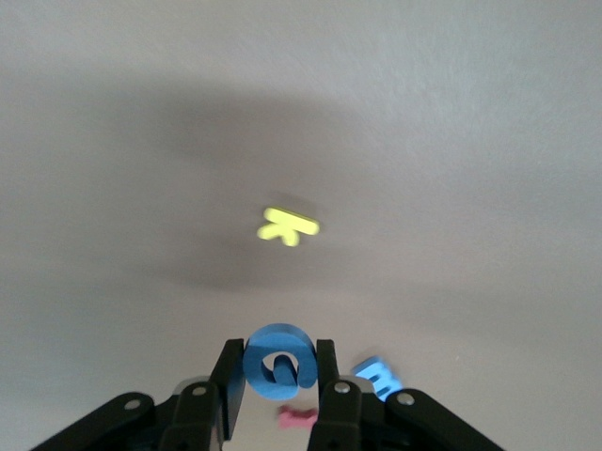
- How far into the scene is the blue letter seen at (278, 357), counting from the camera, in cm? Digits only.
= 15.3
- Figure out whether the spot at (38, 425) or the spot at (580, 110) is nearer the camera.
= spot at (580, 110)
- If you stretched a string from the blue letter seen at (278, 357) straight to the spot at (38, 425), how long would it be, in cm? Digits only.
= 29.1
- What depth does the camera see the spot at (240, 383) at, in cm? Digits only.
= 14.8
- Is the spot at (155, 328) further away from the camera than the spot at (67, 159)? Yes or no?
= Yes
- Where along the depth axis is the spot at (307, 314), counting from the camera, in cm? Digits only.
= 26.2
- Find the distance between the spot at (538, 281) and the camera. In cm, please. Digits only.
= 24.6
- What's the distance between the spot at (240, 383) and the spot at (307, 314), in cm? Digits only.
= 11.7
